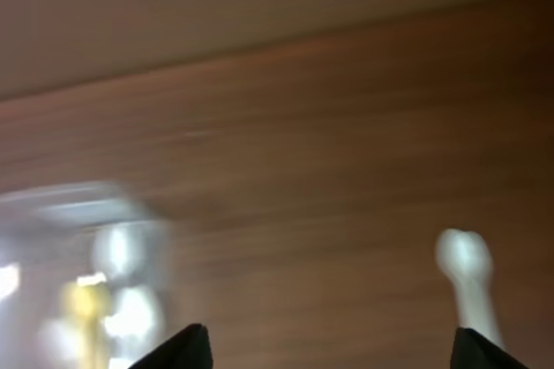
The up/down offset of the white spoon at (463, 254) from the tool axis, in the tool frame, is 14.1 cm down.
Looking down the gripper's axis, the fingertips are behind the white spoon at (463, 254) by 27.2 cm.
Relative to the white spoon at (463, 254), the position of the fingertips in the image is lower.
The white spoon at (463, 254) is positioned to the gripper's right.
